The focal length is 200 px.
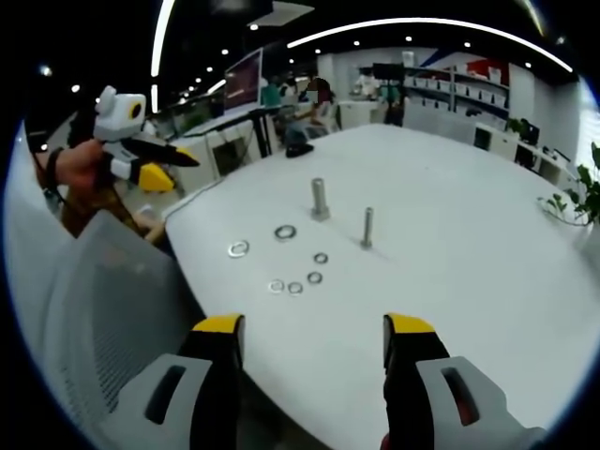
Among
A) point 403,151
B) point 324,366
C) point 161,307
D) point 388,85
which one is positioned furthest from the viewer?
point 388,85

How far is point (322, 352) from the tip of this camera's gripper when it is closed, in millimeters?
70

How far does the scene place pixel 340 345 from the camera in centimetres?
16.9

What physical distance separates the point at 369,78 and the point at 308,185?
378.8cm

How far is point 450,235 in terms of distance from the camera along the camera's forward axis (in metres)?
0.26

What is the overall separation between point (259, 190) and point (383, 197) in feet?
0.91

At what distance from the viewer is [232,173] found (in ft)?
1.92

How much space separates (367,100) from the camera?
307.0cm

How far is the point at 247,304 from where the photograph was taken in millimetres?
220

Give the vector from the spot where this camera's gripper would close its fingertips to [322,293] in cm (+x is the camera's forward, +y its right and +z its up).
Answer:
(9.5, 1.4, -1.2)

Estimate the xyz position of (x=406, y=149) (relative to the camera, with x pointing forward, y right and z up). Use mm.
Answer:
(605, 355, 286)

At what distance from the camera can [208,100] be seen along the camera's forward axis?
11.183 feet

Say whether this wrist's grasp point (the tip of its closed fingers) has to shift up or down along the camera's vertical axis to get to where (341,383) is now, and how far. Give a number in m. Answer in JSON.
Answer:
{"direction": "down", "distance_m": 0.077}

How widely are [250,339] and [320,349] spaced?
0.242ft

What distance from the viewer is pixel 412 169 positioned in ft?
1.52

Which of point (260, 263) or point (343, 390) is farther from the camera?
point (260, 263)

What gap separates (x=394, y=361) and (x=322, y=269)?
183 millimetres

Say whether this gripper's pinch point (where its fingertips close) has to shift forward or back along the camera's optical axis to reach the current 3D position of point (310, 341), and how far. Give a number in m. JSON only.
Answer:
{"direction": "forward", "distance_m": 0.051}

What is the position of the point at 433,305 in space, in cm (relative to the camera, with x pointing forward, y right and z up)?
(18.1, 14.4, -8.5)

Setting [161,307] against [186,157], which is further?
[186,157]

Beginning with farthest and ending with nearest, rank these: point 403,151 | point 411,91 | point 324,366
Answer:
point 411,91, point 403,151, point 324,366

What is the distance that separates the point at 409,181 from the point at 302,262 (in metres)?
0.33

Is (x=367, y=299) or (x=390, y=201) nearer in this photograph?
(x=367, y=299)

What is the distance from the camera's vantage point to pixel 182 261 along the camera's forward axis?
29.2 cm

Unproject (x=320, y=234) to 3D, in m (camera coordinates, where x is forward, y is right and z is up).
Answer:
(0.303, 0.021, -0.008)

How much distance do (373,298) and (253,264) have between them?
0.542 feet

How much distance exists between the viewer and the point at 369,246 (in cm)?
26.6
